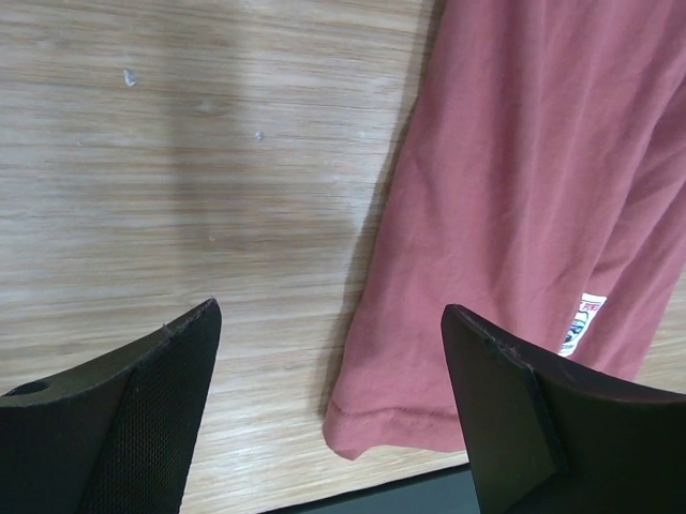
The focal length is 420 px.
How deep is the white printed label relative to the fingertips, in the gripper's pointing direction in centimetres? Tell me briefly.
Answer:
Still 5.2 cm.
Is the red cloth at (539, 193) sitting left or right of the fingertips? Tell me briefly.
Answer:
Going by the photo, right.
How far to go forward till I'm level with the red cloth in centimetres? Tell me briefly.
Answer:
Roughly 7.4 cm ahead of the tips.
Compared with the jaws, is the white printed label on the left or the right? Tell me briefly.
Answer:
For the white printed label, it's right.
